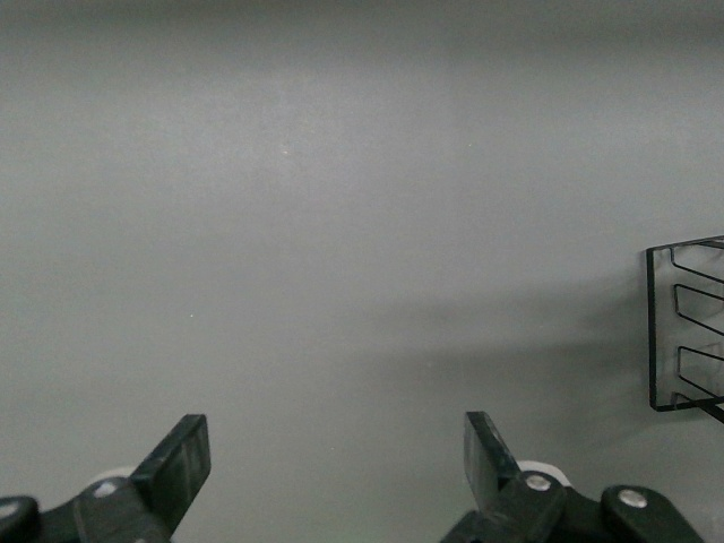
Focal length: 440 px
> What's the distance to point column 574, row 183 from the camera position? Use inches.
21.8 inches
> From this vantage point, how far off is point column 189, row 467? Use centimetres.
13.5 centimetres
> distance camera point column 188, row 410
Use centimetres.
61.3 centimetres
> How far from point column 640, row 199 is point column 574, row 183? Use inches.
3.5 inches
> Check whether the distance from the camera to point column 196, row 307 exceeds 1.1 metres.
No
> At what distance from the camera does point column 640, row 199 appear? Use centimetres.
55.5 centimetres
